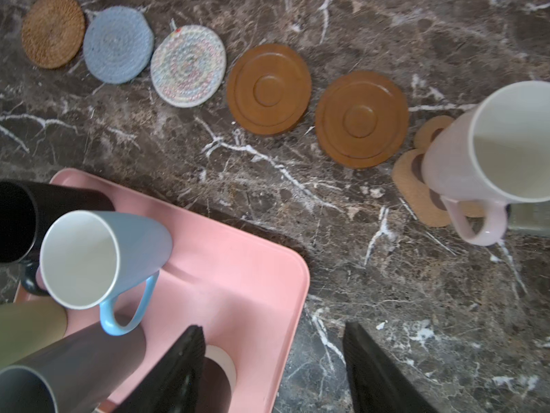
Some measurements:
Q: what is distance of the surface at [14, 227] to the camera
A: 0.266 m
Q: So how far away from us is the surface at [437, 192] in this picture?
A: 0.245 m
Q: how far away is the surface at [344, 269] from the camera in this shot
A: 0.282 m
Q: Distance of the surface at [117, 80] from the lens?
A: 0.324 m
Q: Let me know whether the surface at [189, 321] is farther from the camera than 0.2 m.
A: yep
